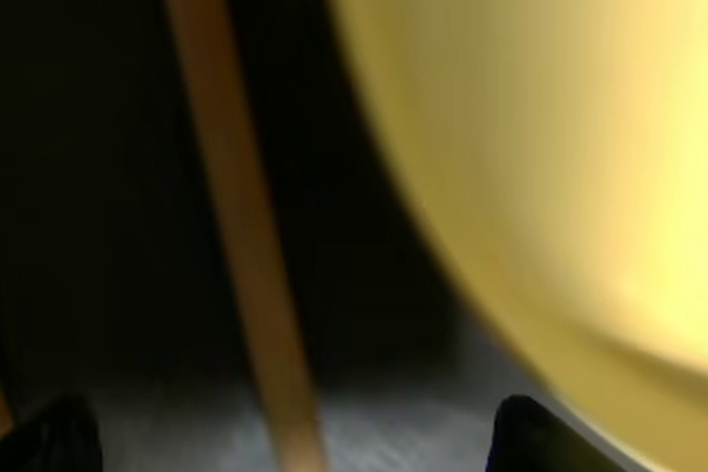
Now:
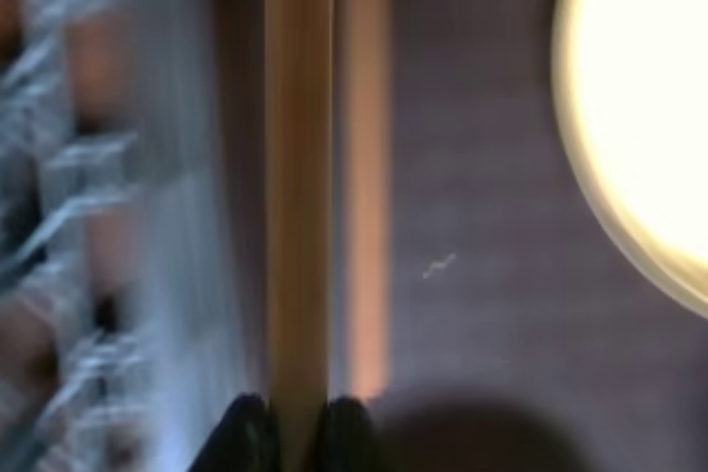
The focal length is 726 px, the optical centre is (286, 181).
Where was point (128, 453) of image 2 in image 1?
out of view
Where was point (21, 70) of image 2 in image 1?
out of view
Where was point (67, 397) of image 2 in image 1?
out of view
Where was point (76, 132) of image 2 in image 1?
out of view
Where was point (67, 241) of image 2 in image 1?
out of view
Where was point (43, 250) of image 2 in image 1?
out of view
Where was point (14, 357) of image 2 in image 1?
out of view
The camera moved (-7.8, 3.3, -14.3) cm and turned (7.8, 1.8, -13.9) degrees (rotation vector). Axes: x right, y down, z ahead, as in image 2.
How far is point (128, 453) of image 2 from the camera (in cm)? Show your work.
In image 1: out of view, so can't triangulate
Depth by eye: about 23.5 cm
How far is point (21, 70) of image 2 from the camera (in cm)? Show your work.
In image 1: out of view, so can't triangulate
Depth by eye: about 22.3 cm
